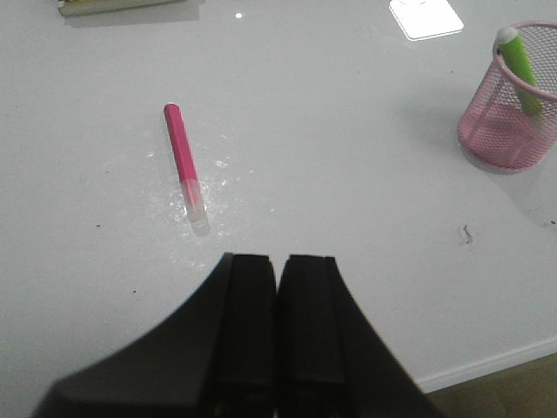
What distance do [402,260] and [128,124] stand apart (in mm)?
289

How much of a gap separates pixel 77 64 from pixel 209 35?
0.147 meters

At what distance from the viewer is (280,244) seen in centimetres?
35.8

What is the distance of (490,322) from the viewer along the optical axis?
0.324 metres

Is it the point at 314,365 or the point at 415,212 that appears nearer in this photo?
the point at 314,365

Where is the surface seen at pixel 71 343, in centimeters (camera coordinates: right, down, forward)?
(-15.3, 11.4, 31.8)

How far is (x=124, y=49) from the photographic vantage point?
0.482 metres

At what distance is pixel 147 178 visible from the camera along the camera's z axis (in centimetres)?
39.2

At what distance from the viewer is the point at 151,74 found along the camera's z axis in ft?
1.514

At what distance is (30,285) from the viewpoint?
341 millimetres

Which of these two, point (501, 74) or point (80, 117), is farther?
point (80, 117)

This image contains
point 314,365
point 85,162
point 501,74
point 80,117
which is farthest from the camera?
point 80,117

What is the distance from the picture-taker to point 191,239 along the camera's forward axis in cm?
36.1

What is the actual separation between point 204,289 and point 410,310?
0.892ft

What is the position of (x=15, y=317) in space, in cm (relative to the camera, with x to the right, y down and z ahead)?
(-20.1, 9.7, 32.8)

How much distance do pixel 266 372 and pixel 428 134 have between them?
381 millimetres

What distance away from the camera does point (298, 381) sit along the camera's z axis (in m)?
0.071

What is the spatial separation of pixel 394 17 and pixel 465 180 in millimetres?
228

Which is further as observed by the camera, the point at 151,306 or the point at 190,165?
the point at 190,165

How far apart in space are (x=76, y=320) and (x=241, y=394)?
0.301 metres

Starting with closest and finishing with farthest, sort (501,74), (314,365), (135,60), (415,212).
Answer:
(314,365) < (501,74) < (415,212) < (135,60)

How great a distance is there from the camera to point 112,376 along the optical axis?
0.217ft

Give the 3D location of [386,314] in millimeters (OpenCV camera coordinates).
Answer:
(82, 95, 327)
